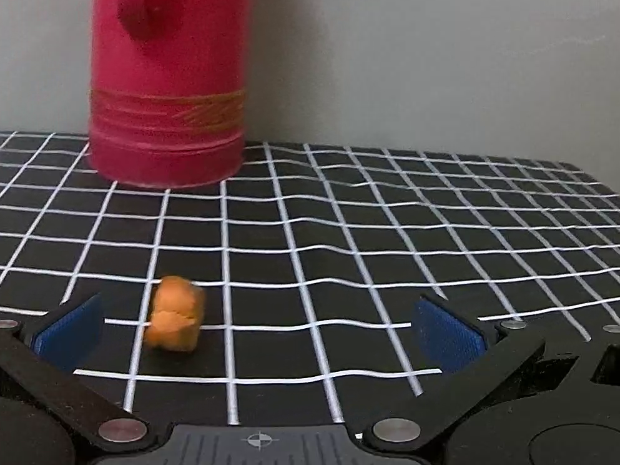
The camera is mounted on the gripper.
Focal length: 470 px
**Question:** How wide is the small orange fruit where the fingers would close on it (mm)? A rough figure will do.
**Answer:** roughly 25 millimetres

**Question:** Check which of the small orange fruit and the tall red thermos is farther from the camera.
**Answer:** the tall red thermos

